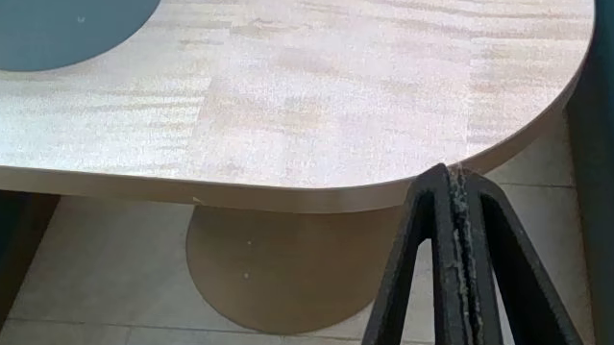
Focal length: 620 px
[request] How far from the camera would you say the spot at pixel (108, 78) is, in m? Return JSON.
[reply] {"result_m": 0.343}
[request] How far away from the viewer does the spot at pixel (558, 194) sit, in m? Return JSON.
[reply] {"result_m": 1.055}
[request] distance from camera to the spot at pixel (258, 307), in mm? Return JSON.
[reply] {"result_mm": 1020}
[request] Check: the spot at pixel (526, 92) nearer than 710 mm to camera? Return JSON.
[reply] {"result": true}
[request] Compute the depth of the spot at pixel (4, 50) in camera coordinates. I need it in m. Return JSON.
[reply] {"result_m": 0.340}
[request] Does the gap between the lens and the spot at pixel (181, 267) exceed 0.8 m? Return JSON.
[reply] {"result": true}
